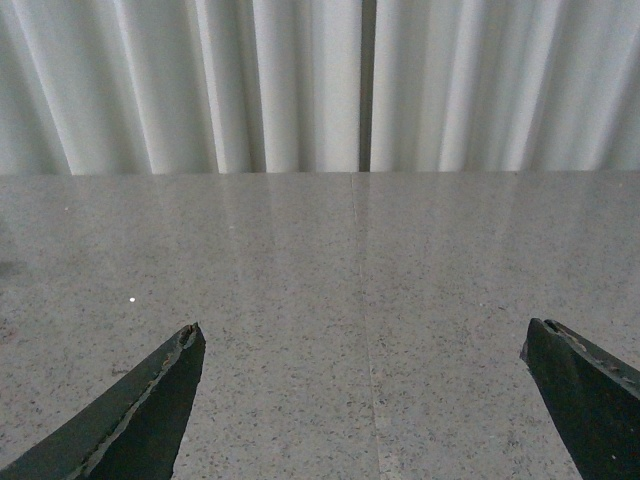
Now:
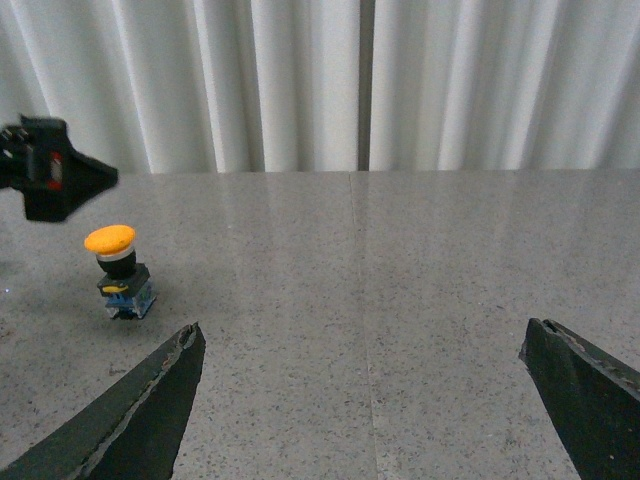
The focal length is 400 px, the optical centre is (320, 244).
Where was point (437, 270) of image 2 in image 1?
[438, 271]
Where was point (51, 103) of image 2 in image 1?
[53, 104]
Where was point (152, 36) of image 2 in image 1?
[154, 37]
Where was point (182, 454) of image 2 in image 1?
[185, 454]
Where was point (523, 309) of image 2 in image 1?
[525, 310]
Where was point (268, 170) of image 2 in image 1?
[269, 171]
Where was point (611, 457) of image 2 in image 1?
on the gripper
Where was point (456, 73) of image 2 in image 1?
[457, 74]
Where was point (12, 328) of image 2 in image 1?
[14, 328]
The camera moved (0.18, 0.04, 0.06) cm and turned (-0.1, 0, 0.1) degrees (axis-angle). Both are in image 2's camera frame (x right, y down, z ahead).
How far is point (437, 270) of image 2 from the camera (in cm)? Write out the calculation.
Same point in image 1: (438, 271)
Lens distortion: small
Without the rotation = (438, 271) rotated by (0.1, 0, -0.1) degrees = (438, 270)
Parallax in x = 438 - 437 = 1 px, too small to triangulate
Depth ≈ 40.5 cm
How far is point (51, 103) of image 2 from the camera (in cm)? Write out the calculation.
Same point in image 1: (53, 104)
Lens distortion: small
Without the rotation = (53, 104) rotated by (0.1, 0, -0.1) degrees = (53, 104)
Parallax in x = 53 - 51 = 2 px, too small to triangulate
Depth ≈ 61.5 cm
